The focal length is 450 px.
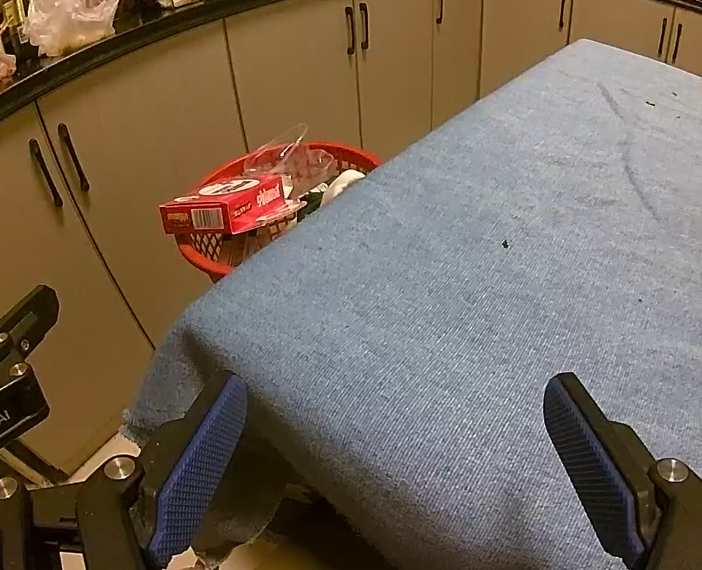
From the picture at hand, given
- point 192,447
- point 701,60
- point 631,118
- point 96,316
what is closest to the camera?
point 192,447

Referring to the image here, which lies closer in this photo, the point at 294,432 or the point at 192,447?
the point at 192,447

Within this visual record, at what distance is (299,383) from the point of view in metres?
0.183

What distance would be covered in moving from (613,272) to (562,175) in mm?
101

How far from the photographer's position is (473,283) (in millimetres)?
217

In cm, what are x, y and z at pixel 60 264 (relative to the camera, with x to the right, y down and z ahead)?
(-52.7, -2.6, 68.7)

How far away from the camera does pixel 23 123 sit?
0.528 m

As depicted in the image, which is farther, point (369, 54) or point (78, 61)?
point (369, 54)

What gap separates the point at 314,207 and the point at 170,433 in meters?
0.323

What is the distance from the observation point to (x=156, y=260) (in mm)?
867

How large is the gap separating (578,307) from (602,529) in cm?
14.5

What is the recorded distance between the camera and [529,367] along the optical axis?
17.8 cm

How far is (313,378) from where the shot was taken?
0.183 meters

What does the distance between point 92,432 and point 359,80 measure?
111.3 cm

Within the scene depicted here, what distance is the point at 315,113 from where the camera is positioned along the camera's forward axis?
1054 mm

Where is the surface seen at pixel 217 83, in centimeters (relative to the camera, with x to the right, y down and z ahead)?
(-27.0, -38.9, 79.2)

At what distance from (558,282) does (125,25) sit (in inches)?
31.13

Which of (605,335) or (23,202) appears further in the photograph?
(23,202)

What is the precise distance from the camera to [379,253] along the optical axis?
23.8 centimetres

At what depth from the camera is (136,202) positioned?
771mm

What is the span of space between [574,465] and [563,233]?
0.590 ft

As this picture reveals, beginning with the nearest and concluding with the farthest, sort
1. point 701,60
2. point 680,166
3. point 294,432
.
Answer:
1. point 294,432
2. point 680,166
3. point 701,60

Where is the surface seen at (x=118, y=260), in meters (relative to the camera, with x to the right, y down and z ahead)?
(-0.454, -0.040, 0.790)
